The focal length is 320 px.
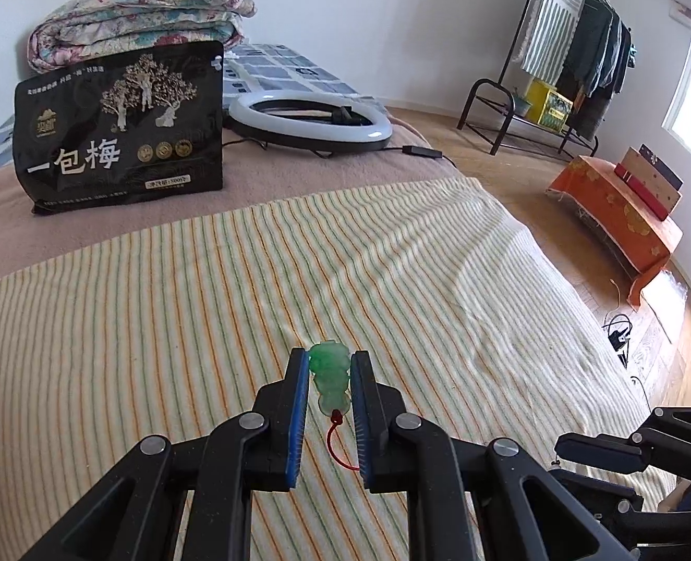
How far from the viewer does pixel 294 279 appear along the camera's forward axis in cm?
24.3

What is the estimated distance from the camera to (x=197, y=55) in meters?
0.218

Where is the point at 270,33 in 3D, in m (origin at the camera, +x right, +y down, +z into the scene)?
(-0.335, -1.165, 1.152)

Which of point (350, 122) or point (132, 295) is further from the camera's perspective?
point (350, 122)

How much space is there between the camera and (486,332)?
252 mm

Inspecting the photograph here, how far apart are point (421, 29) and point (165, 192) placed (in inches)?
71.98

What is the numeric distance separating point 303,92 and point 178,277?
468mm

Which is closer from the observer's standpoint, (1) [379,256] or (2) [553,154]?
(1) [379,256]

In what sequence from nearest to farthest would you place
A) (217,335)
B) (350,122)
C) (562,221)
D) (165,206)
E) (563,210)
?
(217,335) → (165,206) → (350,122) → (562,221) → (563,210)

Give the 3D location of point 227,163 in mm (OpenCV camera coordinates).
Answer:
(-138, -138, 342)

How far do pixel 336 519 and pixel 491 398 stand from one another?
140 mm

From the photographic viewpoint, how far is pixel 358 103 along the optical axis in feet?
1.703

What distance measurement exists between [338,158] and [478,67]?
79.19 inches

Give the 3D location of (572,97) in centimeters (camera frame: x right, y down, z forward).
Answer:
(176.2, -138.3, 168.9)

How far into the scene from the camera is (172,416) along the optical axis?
15.4 centimetres

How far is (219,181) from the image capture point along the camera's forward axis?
0.982ft

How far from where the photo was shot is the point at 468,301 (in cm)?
26.9

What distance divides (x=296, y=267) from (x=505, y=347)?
0.616ft

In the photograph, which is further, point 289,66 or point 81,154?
point 289,66

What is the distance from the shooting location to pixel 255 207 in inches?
11.34

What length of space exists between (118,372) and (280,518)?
132 millimetres

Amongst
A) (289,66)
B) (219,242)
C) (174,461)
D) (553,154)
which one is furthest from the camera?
(553,154)

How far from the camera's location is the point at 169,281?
0.704 ft
